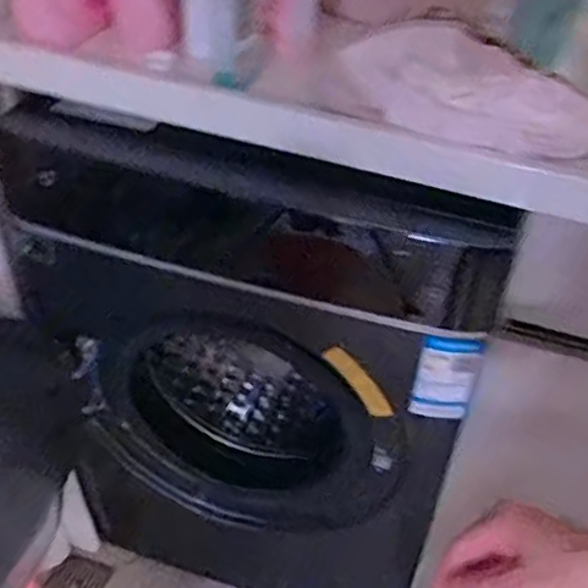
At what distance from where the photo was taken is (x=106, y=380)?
3.461 feet

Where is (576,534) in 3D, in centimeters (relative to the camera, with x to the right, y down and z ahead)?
(16.5, 14.0, 42.0)

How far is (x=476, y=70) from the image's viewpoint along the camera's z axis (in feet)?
2.267

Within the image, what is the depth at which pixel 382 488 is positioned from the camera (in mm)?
1111

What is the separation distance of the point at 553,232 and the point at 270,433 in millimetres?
768

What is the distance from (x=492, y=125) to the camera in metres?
0.695

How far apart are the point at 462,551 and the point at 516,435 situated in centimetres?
59.3

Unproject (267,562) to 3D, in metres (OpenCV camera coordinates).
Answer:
(-0.042, 0.449, 1.256)

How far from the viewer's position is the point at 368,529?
1130 mm

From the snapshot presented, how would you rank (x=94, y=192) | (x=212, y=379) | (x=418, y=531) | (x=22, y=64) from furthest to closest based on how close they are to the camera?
(x=212, y=379)
(x=418, y=531)
(x=94, y=192)
(x=22, y=64)

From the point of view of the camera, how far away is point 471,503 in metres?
1.102

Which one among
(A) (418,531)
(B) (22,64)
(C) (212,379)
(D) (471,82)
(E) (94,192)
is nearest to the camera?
(D) (471,82)

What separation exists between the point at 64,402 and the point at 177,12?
535 millimetres

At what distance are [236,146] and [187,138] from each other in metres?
0.057

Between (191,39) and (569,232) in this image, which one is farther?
(191,39)

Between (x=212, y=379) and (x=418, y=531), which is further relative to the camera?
(x=212, y=379)

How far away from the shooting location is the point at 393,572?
3.770 ft

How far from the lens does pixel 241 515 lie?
3.789 ft

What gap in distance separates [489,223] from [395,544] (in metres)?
0.612

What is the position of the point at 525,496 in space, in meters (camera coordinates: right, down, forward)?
(0.347, 0.302, 1.077)

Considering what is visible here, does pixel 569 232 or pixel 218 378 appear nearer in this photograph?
pixel 569 232

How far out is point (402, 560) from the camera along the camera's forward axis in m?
1.141

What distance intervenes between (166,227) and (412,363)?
382mm
